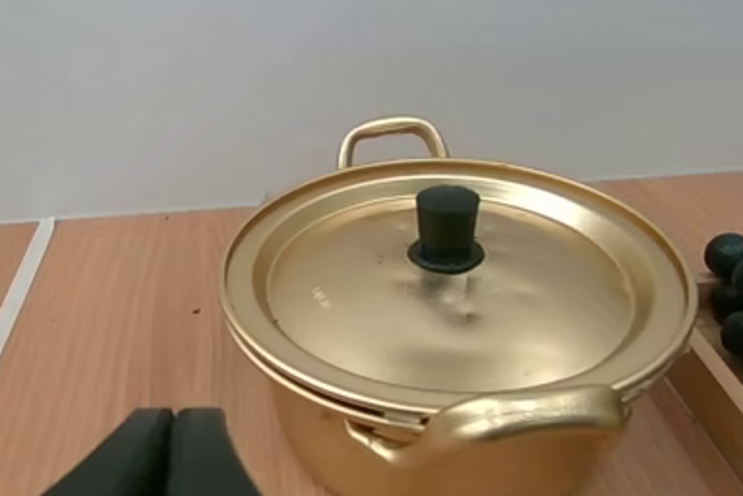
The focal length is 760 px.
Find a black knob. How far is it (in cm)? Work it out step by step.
Location: (444, 227)
Opposite edges: (446, 185), (446, 274)
Span in the image = 274 - 185 = 89 px
Actual span ≈ 3.2 cm
Distance from the camera = focal length · actual span / span in the image = 760 · 3.2 / 89 = 27.3 cm
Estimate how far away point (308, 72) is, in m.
0.451
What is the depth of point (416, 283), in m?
0.265
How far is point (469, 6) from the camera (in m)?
0.432
